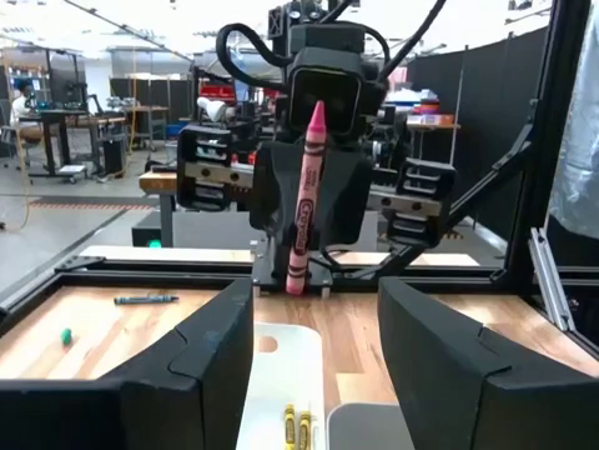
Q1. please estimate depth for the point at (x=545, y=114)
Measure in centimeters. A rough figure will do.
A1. Around 58 centimeters.

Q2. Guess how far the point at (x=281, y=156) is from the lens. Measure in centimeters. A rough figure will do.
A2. Around 25 centimeters.

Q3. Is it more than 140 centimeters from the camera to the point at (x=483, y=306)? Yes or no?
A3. No.

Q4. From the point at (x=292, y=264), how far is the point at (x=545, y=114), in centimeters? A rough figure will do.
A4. Around 54 centimeters.

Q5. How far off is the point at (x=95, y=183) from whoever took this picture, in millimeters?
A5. Around 5293 millimeters.

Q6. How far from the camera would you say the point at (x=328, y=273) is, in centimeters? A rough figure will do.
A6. Around 65 centimeters.

